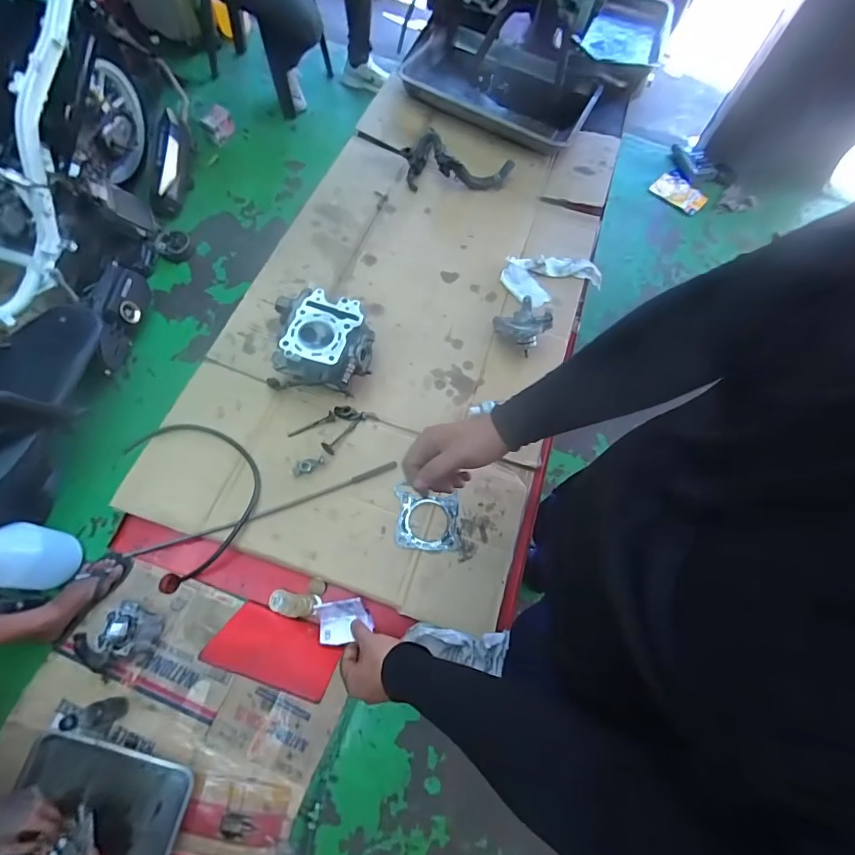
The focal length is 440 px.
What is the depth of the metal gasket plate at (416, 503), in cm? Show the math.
Opposite edges: (429, 493), (429, 552)
Actual size ≈ 9.2 cm
Size in the image = 552 - 493 = 59 px
Distance = focal length · actual size / size in the image = 440 · 9.2 / 59 = 68.6 cm
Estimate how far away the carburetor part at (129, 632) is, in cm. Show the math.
Opposite edges: (101, 630), (163, 630)
Actual size ≈ 16.1 cm
Size in the image = 163 - 101 = 62 px
Distance = focal length · actual size / size in the image = 440 · 16.1 / 62 = 114.3 cm
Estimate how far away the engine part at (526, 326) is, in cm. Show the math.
Opposite edges: (546, 307), (512, 345)
Actual size ≈ 9.3 cm
Size in the image = √((546 - 512)² + (345 - 307)²) = 51 px
Distance = focal length · actual size / size in the image = 440 · 9.3 / 51 = 80.2 cm
